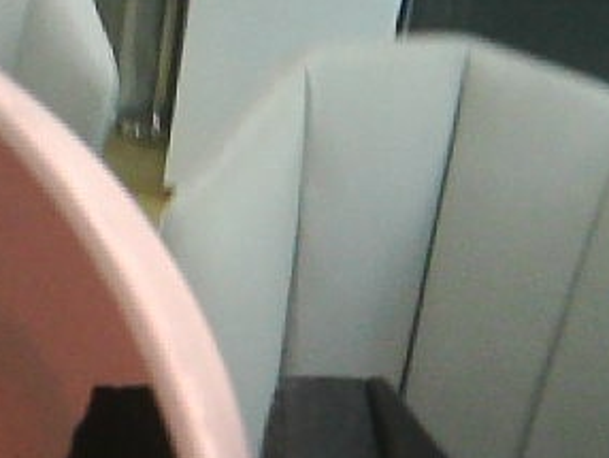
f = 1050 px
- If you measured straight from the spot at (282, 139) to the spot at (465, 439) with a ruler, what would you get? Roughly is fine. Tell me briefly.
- It's about 32 cm.
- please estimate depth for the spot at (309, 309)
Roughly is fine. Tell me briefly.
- Approximately 96 cm.
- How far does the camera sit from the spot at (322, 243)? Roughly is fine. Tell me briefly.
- It's 96 cm away.
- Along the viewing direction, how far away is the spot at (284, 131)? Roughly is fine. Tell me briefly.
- It's about 93 cm away.
